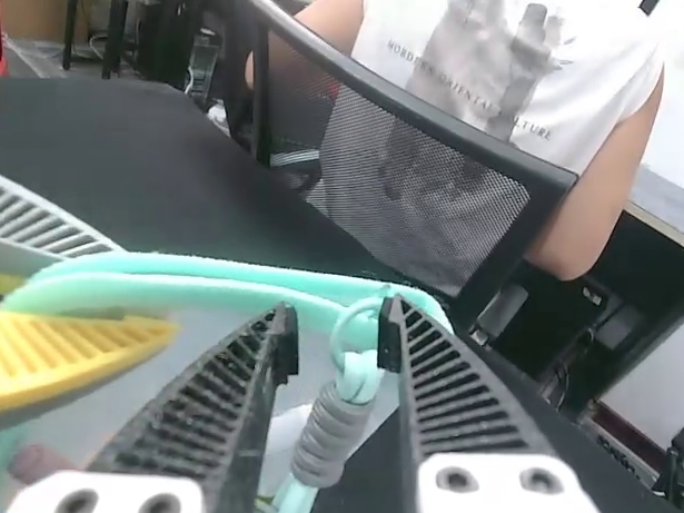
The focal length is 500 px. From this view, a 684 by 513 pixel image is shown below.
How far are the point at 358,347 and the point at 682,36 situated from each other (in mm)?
1645

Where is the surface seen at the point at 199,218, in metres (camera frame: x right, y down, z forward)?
(-0.140, -0.037, 0.496)

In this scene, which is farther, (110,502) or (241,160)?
(241,160)

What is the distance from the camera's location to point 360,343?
15.4 centimetres

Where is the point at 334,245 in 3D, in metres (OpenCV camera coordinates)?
(-0.009, -0.012, 0.558)

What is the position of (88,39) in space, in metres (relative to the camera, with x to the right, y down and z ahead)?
(-1.142, -0.978, 2.292)

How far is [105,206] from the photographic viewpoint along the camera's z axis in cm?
45.4

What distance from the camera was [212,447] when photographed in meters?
0.086

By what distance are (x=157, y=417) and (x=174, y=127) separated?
582 mm

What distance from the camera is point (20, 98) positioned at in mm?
533

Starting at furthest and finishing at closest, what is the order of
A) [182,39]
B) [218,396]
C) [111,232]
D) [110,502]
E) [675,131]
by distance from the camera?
[182,39], [675,131], [111,232], [218,396], [110,502]

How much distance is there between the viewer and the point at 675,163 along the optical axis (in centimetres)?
143.7

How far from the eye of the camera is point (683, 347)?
145.3cm

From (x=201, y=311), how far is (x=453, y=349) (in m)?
0.065

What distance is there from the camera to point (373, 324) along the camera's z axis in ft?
0.495

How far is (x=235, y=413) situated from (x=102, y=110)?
1.911 ft

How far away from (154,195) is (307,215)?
16.8 centimetres

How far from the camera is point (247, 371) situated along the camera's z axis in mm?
107

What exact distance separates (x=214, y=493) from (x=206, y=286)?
5.9cm

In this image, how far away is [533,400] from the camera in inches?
19.32

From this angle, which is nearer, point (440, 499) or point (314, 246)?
point (440, 499)

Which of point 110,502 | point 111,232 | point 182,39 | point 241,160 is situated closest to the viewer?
point 110,502

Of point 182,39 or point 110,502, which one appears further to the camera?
point 182,39
